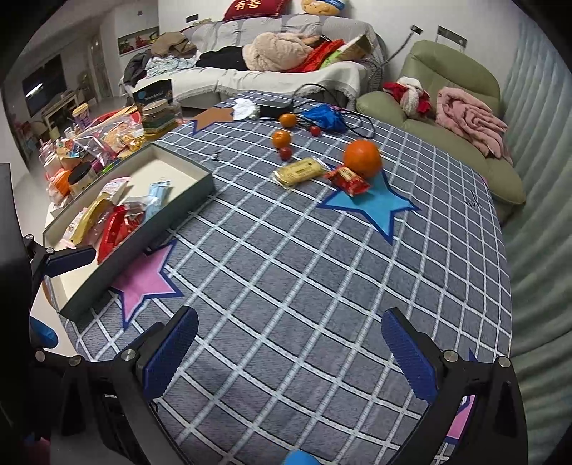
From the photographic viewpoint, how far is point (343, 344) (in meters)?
0.196

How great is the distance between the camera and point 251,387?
168 millimetres

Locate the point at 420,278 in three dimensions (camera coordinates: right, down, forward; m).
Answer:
(0.167, 0.043, 0.240)

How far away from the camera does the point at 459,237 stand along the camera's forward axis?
0.285 metres

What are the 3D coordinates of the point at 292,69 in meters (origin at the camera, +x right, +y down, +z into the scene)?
(0.025, -1.123, 1.091)

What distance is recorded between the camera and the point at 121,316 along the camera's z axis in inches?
7.50

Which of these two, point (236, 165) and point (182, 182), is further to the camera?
point (236, 165)

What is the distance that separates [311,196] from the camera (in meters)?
0.311

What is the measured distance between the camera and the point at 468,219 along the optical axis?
31.2 centimetres

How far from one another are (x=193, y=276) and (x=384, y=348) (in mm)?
220

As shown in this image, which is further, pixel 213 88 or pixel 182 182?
pixel 213 88

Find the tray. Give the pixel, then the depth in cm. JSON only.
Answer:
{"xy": [186, 200], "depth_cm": 26.9}

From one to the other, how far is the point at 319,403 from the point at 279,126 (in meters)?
0.500

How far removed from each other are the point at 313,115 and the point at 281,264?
408mm

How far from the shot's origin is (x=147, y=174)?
0.333m

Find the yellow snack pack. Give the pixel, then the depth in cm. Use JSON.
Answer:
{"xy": [300, 171], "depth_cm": 32.4}

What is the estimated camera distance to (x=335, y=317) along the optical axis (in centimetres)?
21.3

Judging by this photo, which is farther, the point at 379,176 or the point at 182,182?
the point at 379,176

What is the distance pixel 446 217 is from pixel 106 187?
59.5cm
